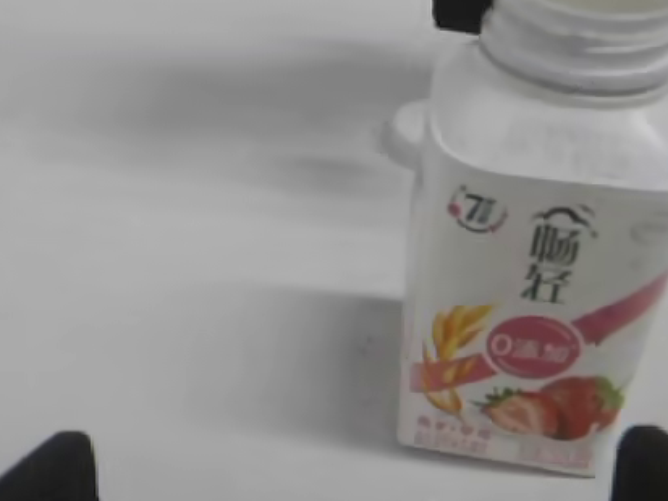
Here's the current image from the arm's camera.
Would you say the surface at column 96, row 427 or the surface at column 222, row 248 is farther from the camera? Tell me briefly.
Answer:
The surface at column 222, row 248 is further away.
Find the depth of the surface at column 83, row 495. Report lengths in centimetres. Tell me briefly.
Answer:
Its depth is about 11.3cm.
As seen in the photo, which lies farther from the camera: the surface at column 644, row 186 or the surface at column 262, row 128? Tell me briefly.
Answer:
The surface at column 262, row 128, I'd say.
